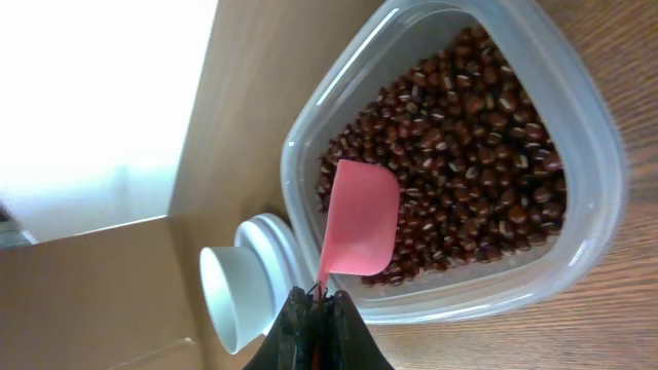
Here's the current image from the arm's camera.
<question>how far is it the spot at pixel 19,248 to the spot at pixel 148,202
Give it in centimetres. Digits only.</question>
<answer>37.0</answer>
<question>How far into the scene is the spot at pixel 188,56, counting from the camera? Give it in centimetres. Digits only.</question>
<answer>53.3</answer>
<question>Of the spot at pixel 283,243 and the spot at pixel 148,202, which sits deeper in the scene?</question>
<answer>spot at pixel 148,202</answer>
<question>How far into the scene is the spot at pixel 405,191, counting from the camera? Give it in centimetres. Digits only.</question>
<answer>16.9</answer>
